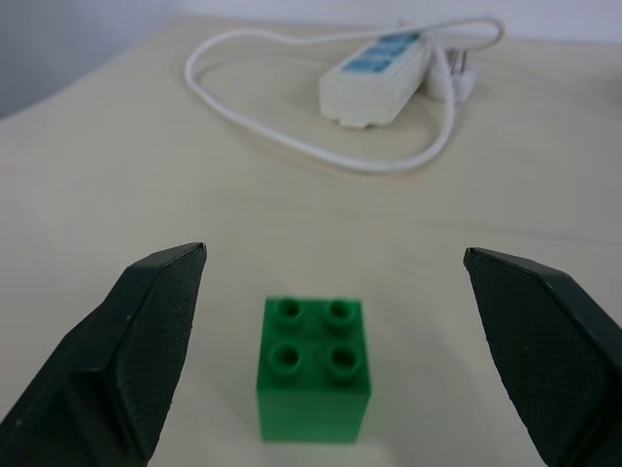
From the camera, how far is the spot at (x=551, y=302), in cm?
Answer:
That's 6.8 cm.
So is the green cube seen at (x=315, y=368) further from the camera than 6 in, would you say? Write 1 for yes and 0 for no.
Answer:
0
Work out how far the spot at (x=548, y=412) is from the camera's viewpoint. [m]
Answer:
Roughly 0.068 m from the viewpoint.
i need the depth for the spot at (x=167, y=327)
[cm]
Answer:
Estimated at 7.5 cm.
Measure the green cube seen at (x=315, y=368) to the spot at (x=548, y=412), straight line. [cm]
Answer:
Looks like 6.0 cm.
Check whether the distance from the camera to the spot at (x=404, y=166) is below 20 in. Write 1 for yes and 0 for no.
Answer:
1
